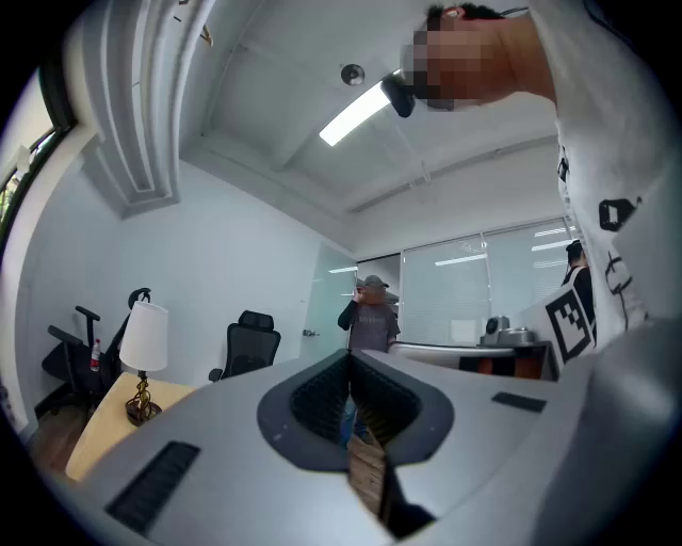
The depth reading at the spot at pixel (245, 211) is 1.71 m.
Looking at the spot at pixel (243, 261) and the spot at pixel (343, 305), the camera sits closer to the spot at pixel (243, 261).
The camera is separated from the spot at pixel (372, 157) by 2.01 m.
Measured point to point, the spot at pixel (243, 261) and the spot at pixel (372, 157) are 2.20 m apart.
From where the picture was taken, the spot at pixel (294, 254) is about 2.11 m away.
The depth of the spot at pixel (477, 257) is 1.54 m.
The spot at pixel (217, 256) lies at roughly 1.46 m from the camera.
